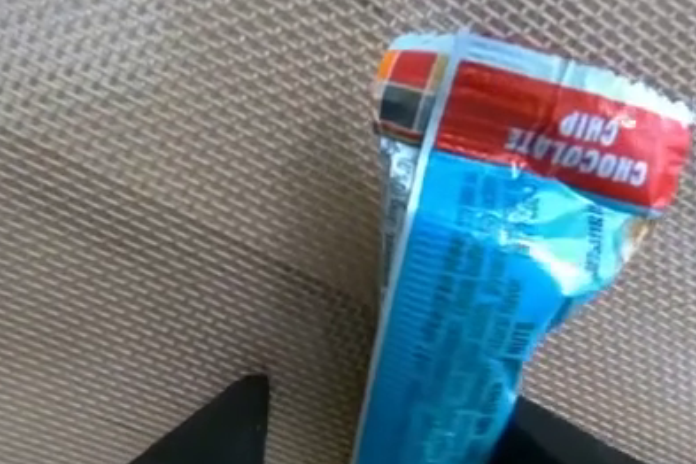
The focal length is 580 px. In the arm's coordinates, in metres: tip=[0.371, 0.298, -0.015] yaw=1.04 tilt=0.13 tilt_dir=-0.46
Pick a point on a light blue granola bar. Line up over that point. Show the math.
Light blue granola bar: pixel (456, 362)
Going straight down, the gripper lands at: (359, 397)
Error right in the image ~ 0.007 m
Error up in the image ~ 0.029 m
Image right, in the arm's axes = (cos(yaw), sin(yaw)) = (cos(1.04), sin(1.04)) = (0.506, 0.862)
Image up, in the arm's axes = (-sin(yaw), cos(yaw)) = (-0.862, 0.506)
Move = error right * image right + error up * image up = 0.007 * (0.506, 0.862) + 0.029 * (-0.862, 0.506) = (-0.021, 0.021) m
Goal = tip + move = (0.371, 0.298) + (-0.021, 0.021) = (0.350, 0.319) m
Distance to move = sqrt((-0.021)**2 + 0.021**2) = 0.030 m
Lined up already (within 0.02 m)? 0.030 >= 0.02, so no
